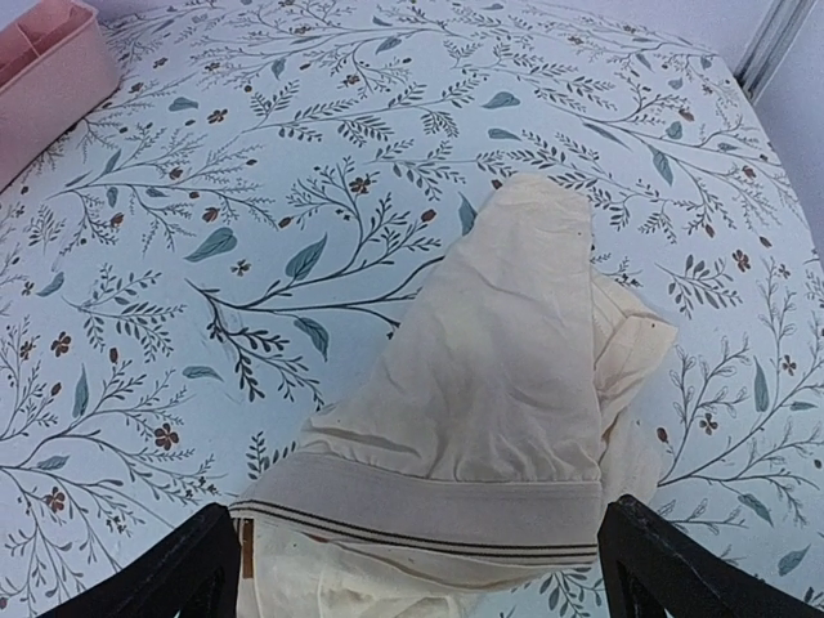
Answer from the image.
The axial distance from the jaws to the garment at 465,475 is 6.4 cm.
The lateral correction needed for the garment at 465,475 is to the right.
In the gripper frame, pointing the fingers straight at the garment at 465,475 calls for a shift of 2.0 cm to the right and 5.1 cm down.
